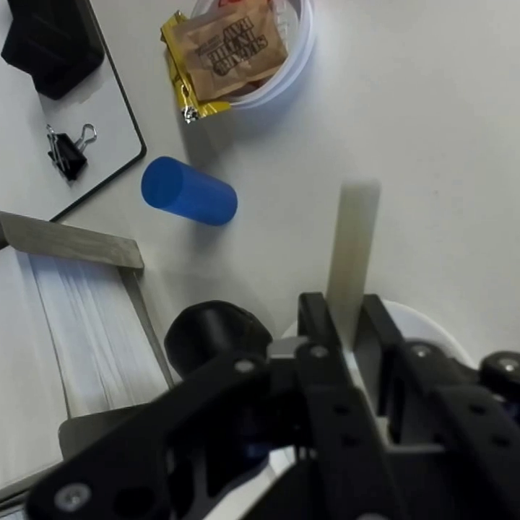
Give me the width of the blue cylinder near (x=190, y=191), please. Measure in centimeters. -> 2.9 cm
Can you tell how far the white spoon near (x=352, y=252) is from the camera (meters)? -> 0.161 m
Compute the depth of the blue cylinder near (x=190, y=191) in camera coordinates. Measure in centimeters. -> 29.9 cm
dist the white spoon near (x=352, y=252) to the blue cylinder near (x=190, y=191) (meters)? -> 0.157 m
